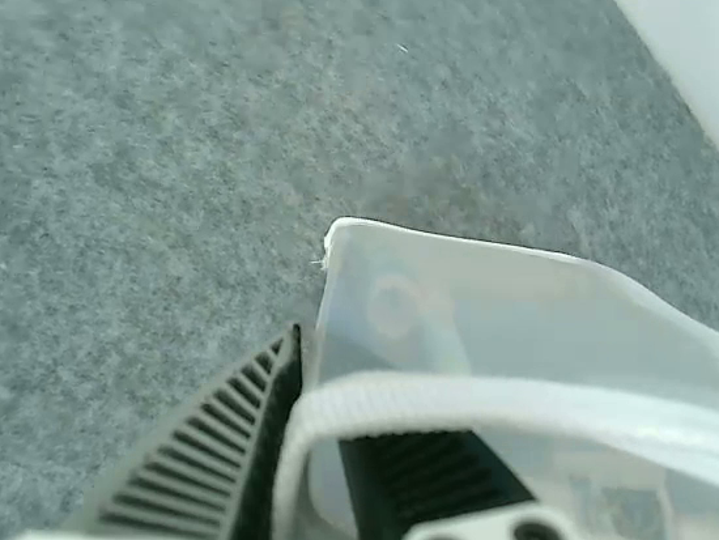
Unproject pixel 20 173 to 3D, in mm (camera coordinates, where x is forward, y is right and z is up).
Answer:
(234, -133, 38)

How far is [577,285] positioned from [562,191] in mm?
52

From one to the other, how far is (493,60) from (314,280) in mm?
154

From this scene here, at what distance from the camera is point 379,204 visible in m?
0.285

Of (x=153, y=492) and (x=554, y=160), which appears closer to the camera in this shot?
(x=153, y=492)

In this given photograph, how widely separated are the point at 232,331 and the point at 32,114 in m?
0.117

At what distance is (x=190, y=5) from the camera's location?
10.35 inches

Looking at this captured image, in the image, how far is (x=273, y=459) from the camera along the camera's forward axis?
0.104 m

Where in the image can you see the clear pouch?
[497,319]

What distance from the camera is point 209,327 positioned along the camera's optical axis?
252 mm

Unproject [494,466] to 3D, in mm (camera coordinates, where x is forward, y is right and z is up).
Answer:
(90, 21, -30)

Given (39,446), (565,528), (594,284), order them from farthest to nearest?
(594,284)
(39,446)
(565,528)

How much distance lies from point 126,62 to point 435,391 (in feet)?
0.705

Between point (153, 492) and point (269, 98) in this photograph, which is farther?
point (269, 98)

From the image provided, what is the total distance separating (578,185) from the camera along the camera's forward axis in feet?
1.070

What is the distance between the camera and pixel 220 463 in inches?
3.62

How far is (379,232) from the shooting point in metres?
0.280

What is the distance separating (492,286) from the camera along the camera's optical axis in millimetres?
289
